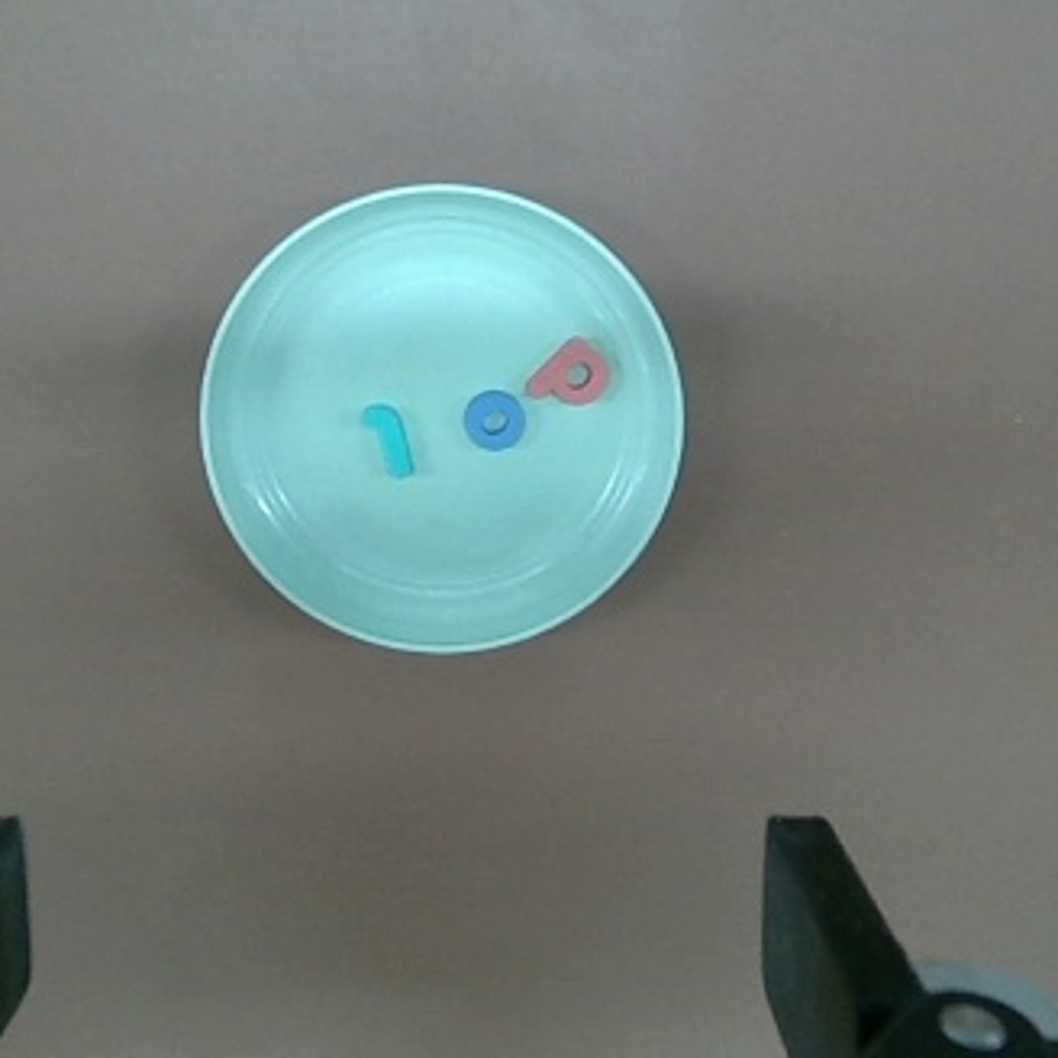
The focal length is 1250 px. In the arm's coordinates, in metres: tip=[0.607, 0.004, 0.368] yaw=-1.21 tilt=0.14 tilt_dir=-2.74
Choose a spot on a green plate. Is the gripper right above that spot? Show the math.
Green plate: at (279, 556)
Going straight down, the gripper lands at: (446, 321)
Offset right in the picture ≈ -0.072 m
Offset up in the picture ≈ -0.096 m
Picture right, in the arm's axes = (cos(yaw), sin(yaw)) = (cos(-1.21), sin(-1.21)) = (0.353, -0.936)
Picture up, in the arm's axes = (-sin(yaw), cos(yaw)) = (0.936, 0.353)
Move = offset right × picture right + offset up × picture up = -0.072 × (0.353, -0.936) + (-0.096) × (0.936, 0.353) = (-0.115, 0.034) m
Goal = tip + move = (0.607, 0.004) + (-0.115, 0.034) = (0.492, 0.038) m
Length of the move = √((-0.115)² + 0.034²) = 0.120 m
Lined up (within 0.02 m)? 0.120 ≥ 0.02, so no
